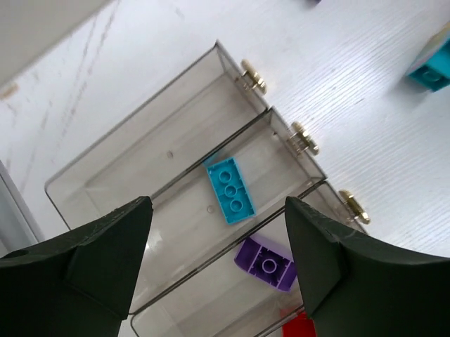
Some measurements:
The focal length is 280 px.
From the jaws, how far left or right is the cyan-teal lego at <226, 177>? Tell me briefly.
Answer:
Probably 0.005 metres to the right.
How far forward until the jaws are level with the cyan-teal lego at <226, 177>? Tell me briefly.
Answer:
Looks like 0.096 metres.
